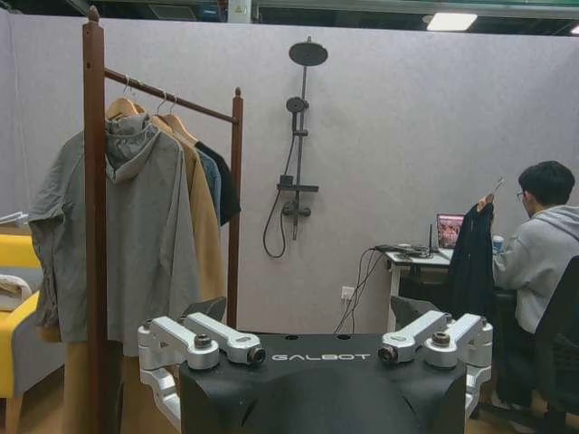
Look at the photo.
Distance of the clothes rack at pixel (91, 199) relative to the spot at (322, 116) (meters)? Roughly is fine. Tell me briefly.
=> Around 1.8 m.
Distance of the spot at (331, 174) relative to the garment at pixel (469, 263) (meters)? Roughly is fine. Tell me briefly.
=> Around 1.1 m.
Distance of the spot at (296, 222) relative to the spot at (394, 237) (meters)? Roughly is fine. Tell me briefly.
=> Around 0.7 m.
